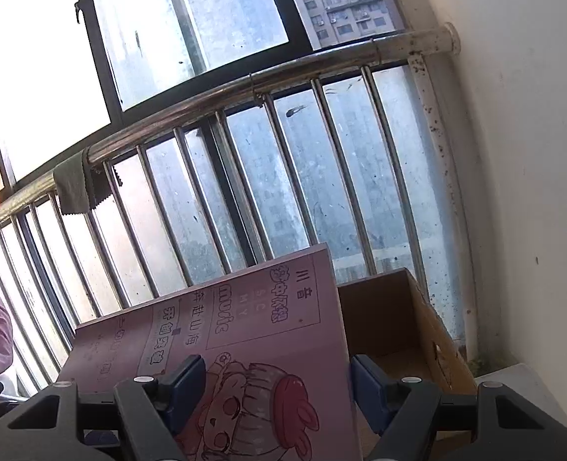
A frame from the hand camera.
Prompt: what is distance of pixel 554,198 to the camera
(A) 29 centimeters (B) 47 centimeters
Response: (B)

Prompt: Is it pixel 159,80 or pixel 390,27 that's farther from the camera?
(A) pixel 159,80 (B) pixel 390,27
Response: (A)

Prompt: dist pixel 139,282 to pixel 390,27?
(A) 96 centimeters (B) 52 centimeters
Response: (A)

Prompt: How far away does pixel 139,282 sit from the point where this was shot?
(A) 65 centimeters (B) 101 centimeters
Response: (B)

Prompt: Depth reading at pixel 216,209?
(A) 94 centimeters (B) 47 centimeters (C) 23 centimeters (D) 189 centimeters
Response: (A)

